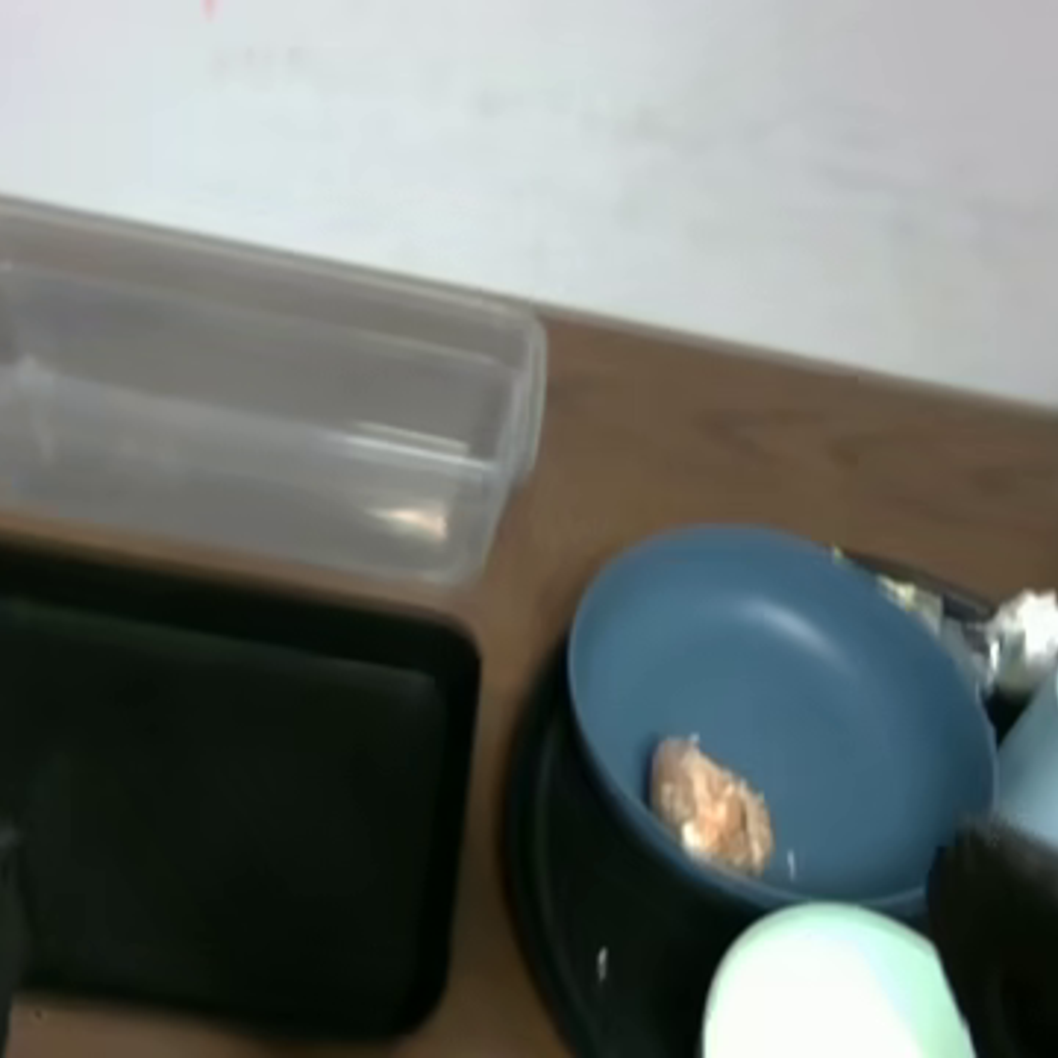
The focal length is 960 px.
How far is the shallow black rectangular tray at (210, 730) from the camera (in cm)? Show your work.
Physical size ≈ 18.0 cm
Opposite edges: (35, 986), (107, 557)
Apparent size = √((107 − 35)² + (986 − 557)²) = 435 px
Distance = focal length × physical size / apparent size = 960 × 18.0 / 435 = 39.7 cm
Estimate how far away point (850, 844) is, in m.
0.433
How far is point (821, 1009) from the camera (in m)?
0.370
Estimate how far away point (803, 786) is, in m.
0.455
